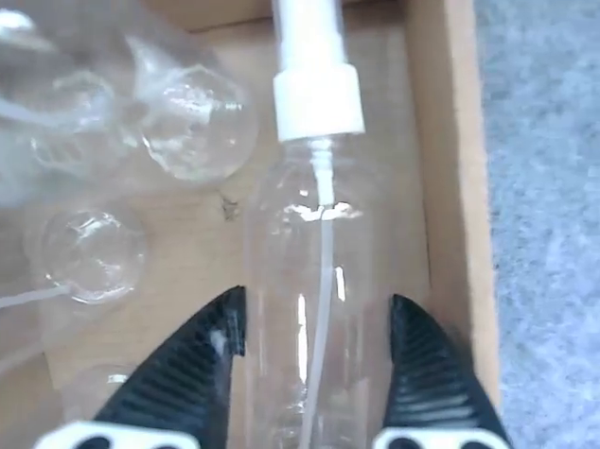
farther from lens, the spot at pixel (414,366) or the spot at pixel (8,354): The spot at pixel (8,354).
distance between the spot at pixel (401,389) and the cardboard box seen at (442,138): 0.058m.
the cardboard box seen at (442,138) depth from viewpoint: 0.101m.
